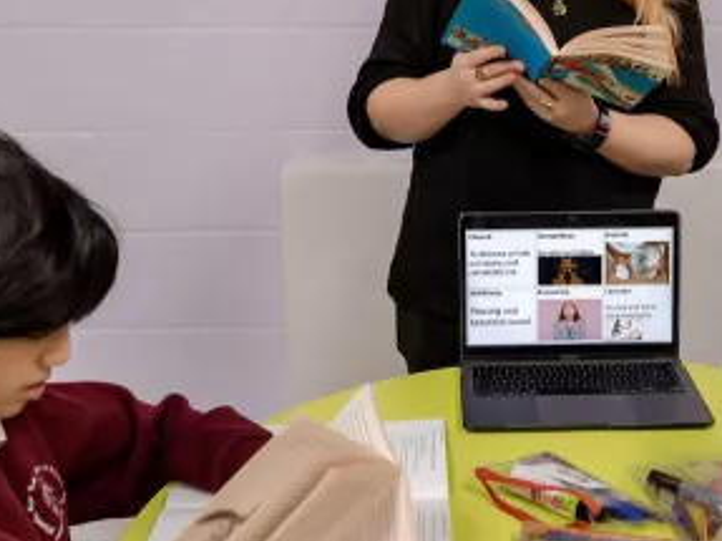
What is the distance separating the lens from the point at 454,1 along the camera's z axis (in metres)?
2.01

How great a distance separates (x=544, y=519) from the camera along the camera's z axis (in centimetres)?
146

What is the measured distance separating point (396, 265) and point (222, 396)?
3.00ft

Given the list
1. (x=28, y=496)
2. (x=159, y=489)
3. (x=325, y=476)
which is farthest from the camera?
(x=159, y=489)

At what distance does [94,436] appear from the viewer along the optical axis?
1.56 meters

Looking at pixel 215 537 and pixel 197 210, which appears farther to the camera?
pixel 197 210

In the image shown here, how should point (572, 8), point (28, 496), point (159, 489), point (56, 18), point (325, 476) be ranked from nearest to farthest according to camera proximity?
point (325, 476) → point (28, 496) → point (159, 489) → point (572, 8) → point (56, 18)

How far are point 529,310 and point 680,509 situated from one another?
517mm

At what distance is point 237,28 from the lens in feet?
8.74

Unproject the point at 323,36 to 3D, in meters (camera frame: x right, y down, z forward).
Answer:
(-0.08, -0.48, 2.66)

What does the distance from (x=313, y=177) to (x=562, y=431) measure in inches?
42.6

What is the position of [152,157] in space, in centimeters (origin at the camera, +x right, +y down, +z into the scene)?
(-44, -24, 277)

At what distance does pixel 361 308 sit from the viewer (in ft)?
8.79

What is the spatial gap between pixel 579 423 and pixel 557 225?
0.33m

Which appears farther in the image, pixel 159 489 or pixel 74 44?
pixel 74 44

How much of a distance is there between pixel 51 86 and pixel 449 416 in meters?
1.36

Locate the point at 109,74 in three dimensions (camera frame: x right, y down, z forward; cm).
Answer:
(-51, -41, 271)

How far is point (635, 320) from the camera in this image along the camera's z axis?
1883mm

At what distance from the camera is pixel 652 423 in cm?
168

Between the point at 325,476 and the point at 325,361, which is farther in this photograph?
the point at 325,361

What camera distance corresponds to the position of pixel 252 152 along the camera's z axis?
2748 mm

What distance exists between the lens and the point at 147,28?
8.78 feet

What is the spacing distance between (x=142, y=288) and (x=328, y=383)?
47cm
